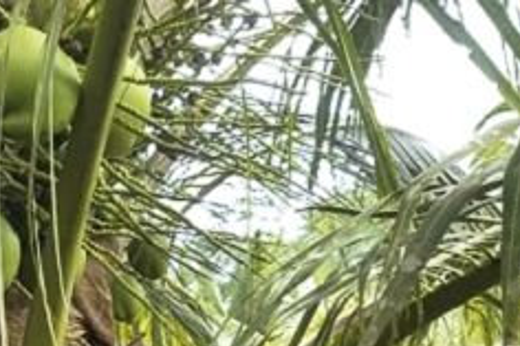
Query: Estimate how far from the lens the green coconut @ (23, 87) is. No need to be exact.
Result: 342 centimetres
